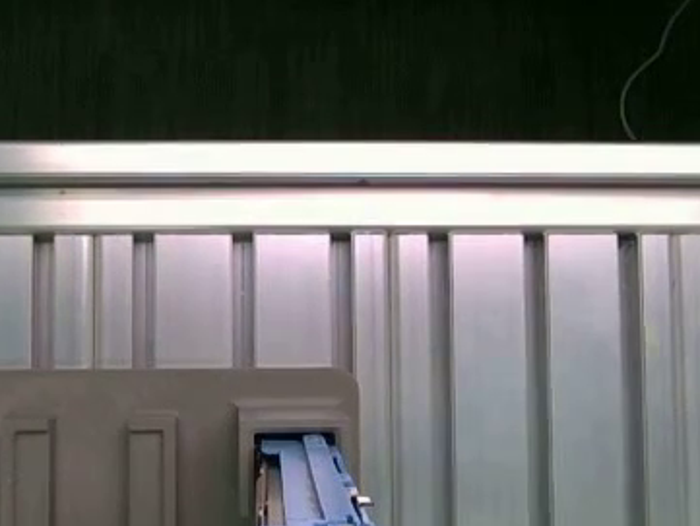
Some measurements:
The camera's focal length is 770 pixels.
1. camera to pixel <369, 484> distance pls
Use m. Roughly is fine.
Approx. 0.31 m.
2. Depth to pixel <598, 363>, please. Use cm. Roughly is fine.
Approx. 33 cm.
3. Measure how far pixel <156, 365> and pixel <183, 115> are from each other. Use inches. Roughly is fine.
Approx. 34 in.
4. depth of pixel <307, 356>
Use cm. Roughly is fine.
Approx. 31 cm.
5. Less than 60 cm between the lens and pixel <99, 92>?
Nope.
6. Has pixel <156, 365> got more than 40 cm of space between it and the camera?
Nope.
